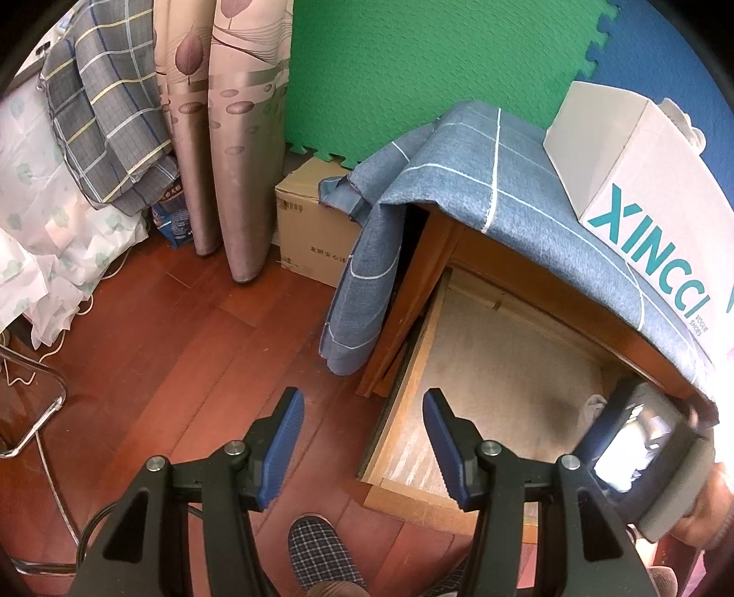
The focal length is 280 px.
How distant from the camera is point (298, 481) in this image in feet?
1.478

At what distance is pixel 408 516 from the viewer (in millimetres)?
130

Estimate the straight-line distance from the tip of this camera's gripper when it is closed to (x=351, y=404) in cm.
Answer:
44.0

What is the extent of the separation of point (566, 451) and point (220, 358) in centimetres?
65.6

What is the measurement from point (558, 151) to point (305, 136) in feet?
1.896

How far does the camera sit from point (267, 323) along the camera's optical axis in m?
0.610

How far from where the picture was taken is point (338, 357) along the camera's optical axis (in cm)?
33.9

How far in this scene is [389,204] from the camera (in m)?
0.136

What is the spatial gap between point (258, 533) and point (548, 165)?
0.699m

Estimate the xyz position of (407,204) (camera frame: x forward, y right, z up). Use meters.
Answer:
(0.143, 0.024, 0.060)

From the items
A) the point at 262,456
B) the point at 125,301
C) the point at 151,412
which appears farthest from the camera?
the point at 125,301

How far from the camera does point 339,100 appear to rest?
1.593ft

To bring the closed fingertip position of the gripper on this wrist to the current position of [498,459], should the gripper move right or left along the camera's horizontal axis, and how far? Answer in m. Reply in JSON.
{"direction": "right", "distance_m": 0.039}

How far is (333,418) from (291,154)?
645 mm

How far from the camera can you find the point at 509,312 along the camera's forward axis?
15.02 inches

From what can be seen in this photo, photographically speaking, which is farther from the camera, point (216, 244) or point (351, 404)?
point (216, 244)

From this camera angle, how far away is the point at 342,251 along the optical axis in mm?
577

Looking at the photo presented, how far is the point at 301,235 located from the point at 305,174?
0.457 feet

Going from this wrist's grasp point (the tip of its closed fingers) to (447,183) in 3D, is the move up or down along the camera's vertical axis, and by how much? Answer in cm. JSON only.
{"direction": "up", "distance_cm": 10.1}

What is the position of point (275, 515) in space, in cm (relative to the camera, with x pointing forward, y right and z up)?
(40.7, -16.2, -36.8)

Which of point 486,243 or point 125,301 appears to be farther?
point 125,301

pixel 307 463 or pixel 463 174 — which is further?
pixel 307 463

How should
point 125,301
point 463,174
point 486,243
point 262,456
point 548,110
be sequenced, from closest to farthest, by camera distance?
1. point 262,456
2. point 463,174
3. point 486,243
4. point 548,110
5. point 125,301

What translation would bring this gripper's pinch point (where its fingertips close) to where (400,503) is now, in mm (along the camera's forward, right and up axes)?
(4, 22, -72)

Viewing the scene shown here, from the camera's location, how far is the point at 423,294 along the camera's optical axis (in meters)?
0.271

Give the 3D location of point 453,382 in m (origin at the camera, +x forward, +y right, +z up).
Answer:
(0.316, 0.107, -0.079)

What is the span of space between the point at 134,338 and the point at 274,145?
1.834 feet
